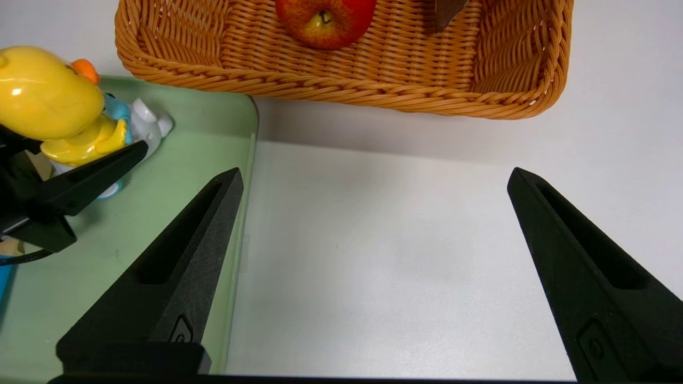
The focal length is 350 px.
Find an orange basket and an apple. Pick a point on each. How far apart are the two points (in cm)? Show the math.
Orange basket: pixel (482, 70), depth ≈ 28.6 cm
Apple: pixel (328, 23), depth ≈ 26.0 cm
Offset in the image plane ≈ 12.9 cm
Depth offset = 28.6 - 26.0 = 2.6 cm
Straight-line distance = √(offset in the image plane² + depth offset²) = √(12.9² + 2.6²) = 13.2 cm
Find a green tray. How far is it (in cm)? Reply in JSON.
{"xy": [60, 283], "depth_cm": 29.1}
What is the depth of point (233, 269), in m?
0.287
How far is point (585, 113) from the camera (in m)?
0.304
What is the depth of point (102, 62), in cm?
32.3
